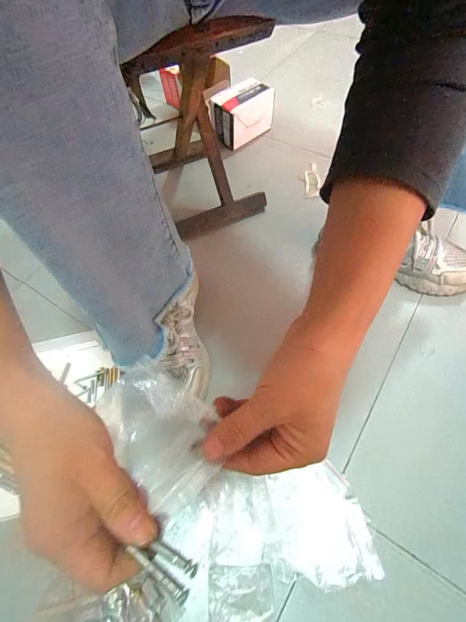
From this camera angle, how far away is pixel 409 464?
1.253 ft

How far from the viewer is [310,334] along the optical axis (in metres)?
0.176

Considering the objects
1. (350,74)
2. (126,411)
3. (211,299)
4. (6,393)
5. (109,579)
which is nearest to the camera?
(109,579)

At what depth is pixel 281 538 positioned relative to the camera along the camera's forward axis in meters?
0.339

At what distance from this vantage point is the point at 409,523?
349mm

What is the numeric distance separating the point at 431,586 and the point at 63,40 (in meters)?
0.531

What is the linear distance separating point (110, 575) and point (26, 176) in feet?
0.650

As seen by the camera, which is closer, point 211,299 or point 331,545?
point 331,545

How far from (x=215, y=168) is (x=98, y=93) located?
44.0 cm

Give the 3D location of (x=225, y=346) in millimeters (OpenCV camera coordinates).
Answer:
(-12, 57, 492)

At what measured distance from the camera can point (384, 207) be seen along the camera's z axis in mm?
181

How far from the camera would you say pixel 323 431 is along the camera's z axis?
0.579ft

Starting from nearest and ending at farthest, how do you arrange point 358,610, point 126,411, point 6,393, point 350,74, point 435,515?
point 6,393, point 126,411, point 358,610, point 435,515, point 350,74

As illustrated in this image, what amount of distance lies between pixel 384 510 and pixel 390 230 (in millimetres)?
340

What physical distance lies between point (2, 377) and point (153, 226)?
0.151 metres

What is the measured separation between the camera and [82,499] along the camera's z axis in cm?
16.1

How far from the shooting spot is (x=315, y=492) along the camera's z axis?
13.87 inches

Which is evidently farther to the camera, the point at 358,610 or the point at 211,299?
the point at 211,299

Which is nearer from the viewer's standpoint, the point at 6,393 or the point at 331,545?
the point at 6,393

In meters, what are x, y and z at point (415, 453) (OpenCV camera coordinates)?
(0.231, 0.179, 0.388)

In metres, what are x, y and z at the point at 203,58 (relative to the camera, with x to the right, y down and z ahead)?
(-0.037, -0.316, 0.384)

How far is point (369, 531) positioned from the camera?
1.096 ft

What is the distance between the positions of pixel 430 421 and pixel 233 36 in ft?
1.765
